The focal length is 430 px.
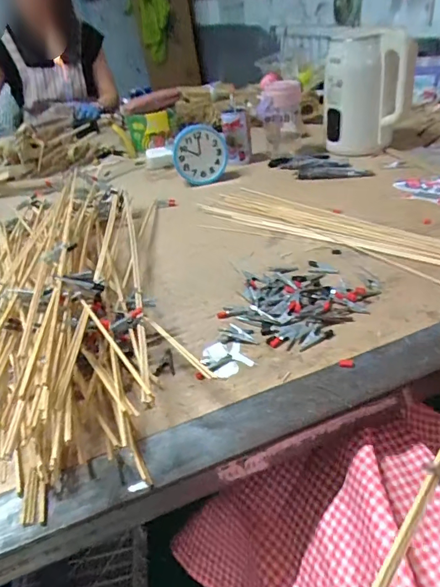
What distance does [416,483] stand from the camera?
41.4 centimetres

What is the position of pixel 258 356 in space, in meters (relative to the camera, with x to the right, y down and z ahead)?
(0.043, 0.071, 0.486)

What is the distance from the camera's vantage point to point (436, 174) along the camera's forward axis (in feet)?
2.696

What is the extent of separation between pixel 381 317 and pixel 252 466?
0.236 metres

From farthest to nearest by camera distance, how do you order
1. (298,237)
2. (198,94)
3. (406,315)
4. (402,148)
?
(198,94) > (402,148) > (298,237) > (406,315)

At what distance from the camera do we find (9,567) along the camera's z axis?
0.346 m

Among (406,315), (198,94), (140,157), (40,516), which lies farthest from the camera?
(198,94)

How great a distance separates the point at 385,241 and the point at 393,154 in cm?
38.8

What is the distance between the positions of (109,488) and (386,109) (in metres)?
0.918

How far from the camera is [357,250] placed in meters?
0.633

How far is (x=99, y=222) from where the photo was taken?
799 millimetres

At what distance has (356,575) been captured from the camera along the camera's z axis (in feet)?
1.216

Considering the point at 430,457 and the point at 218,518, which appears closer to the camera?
the point at 430,457

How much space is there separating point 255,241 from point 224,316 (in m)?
0.193

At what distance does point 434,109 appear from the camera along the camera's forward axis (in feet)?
3.947

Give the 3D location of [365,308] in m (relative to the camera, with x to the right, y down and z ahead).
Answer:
(0.177, 0.018, 0.528)

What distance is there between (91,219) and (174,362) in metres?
0.379

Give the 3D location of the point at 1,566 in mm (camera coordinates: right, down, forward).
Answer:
(-174, 218, 344)

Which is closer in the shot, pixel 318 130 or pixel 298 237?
pixel 298 237

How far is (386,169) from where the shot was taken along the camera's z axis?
88.8 centimetres

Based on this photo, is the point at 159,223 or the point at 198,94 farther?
the point at 198,94

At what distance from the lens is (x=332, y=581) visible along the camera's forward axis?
0.387 meters

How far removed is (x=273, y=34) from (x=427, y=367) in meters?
2.303
